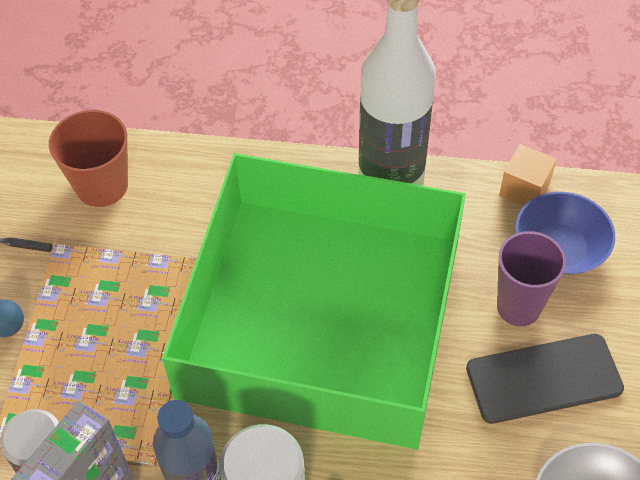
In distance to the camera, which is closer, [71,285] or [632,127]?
[71,285]

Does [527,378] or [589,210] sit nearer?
[527,378]

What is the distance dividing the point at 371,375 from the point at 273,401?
11.6cm

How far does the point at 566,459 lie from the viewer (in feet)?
3.405

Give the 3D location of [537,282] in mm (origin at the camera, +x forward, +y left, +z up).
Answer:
(1139, -230, -45)

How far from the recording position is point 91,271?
117.4cm

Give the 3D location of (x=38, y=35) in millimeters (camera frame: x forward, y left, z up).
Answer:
(2608, 681, 495)

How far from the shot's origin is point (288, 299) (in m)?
1.159

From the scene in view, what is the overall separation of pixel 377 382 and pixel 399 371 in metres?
0.026

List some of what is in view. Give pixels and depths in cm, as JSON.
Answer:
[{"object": "book", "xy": [102, 341], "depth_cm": 112.6}, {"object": "cup", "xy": [531, 268], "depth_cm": 113.0}]

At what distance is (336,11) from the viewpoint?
263.9 centimetres

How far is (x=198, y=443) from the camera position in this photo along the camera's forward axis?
0.929 meters

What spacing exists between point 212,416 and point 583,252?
442mm

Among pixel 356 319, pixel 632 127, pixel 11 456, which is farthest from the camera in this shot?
pixel 632 127

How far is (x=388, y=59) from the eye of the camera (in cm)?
105.2

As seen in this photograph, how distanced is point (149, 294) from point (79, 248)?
0.102 metres

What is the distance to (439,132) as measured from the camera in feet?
7.949

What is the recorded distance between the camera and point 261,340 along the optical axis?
44.54 inches
